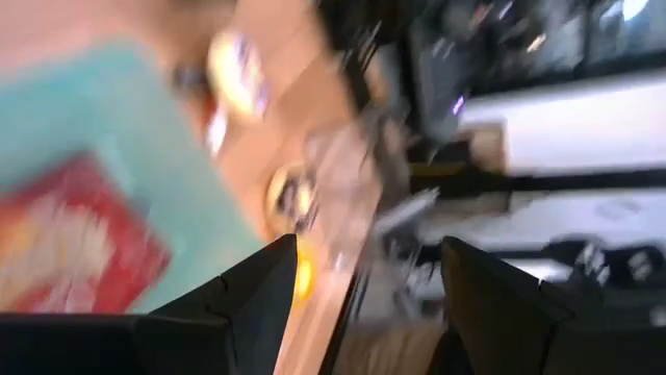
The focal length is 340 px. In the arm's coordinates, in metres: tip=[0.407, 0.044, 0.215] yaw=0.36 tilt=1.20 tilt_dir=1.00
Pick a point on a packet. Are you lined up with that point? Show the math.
Packet: at (73, 245)
Where the gripper would land if lowered vertically: (38, 260)
Gap right in the image ≈ 0.016 m
Gap up in the image ≈ 0.011 m
Image right, in the arm's axes = (cos(yaw), sin(yaw)) = (cos(0.36), sin(0.36)) = (0.936, 0.352)
Image up, in the arm's axes = (-sin(yaw), cos(yaw)) = (-0.352, 0.936)
Move = gap right × image right + gap up × image up = 0.016 × (0.936, 0.352) + 0.011 × (-0.352, 0.936) = (0.011, 0.016) m
New position = tip + move = (0.407, 0.044) + (0.011, 0.016) = (0.418, 0.060) m
Distance to move = √(0.011² + 0.016²) = 0.019 m
Lined up (within 0.02 m)? 0.019 < 0.02, so yes
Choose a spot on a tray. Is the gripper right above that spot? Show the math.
Tray: at (73, 116)
Where the gripper would land if lowered vertically: (38, 260)
Gap right in the image ≈ 0.003 m
Gap up in the image ≈ 0.096 m
Image right, in the arm's axes = (cos(yaw), sin(yaw)) = (cos(0.36), sin(0.36)) = (0.936, 0.352)
Image up, in the arm's axes = (-sin(yaw), cos(yaw)) = (-0.352, 0.936)
Move = gap right × image right + gap up × image up = 0.003 × (0.936, 0.352) + 0.096 × (-0.352, 0.936) = (-0.031, 0.091) m
New position = tip + move = (0.407, 0.044) + (-0.031, 0.091) = (0.376, 0.135) m
Distance to move = √((-0.031)² + 0.091²) = 0.096 m
Lined up (within 0.02 m)? 0.096 ≥ 0.02, so no
